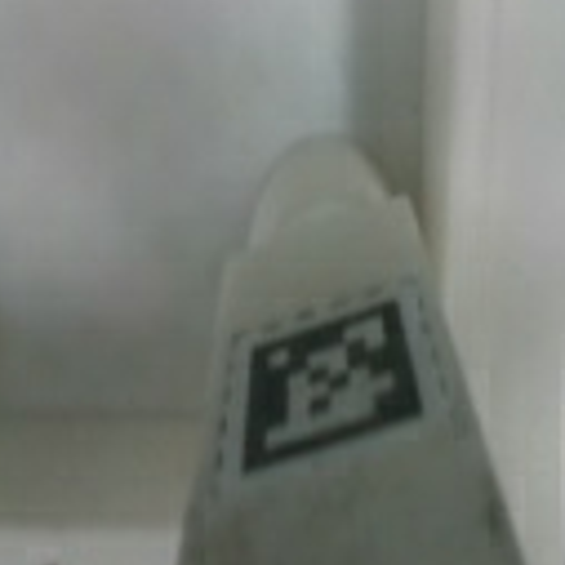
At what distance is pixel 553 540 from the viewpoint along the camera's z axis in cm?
13.0

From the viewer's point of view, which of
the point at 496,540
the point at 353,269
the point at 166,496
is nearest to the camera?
the point at 496,540

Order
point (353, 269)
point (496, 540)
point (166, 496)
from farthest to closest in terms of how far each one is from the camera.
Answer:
point (166, 496) > point (353, 269) > point (496, 540)

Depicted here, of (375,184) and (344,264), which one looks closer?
(344,264)

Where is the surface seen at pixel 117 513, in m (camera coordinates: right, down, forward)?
(-0.029, 0.023, 0.127)

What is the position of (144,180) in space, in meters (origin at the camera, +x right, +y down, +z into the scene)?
(-0.028, -0.012, 0.142)

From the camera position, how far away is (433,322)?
91 millimetres

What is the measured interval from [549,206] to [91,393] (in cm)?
9.4

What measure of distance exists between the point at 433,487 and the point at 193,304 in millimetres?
83

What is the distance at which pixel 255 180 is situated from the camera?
0.14 metres

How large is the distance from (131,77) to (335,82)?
0.04 metres

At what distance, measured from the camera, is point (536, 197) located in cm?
11.7

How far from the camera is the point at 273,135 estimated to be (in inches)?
5.54

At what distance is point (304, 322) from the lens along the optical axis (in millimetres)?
98

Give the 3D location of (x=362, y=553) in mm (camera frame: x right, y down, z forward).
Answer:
(8, 15, 69)

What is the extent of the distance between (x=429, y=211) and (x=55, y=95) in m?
0.07

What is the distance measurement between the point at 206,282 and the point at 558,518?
0.07 meters

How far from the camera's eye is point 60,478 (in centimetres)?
13.5

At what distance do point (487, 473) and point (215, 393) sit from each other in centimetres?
3.8

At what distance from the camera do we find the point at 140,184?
14.3cm

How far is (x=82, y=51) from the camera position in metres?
0.14

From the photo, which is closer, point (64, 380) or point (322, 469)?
point (322, 469)

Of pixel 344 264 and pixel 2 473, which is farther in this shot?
pixel 2 473
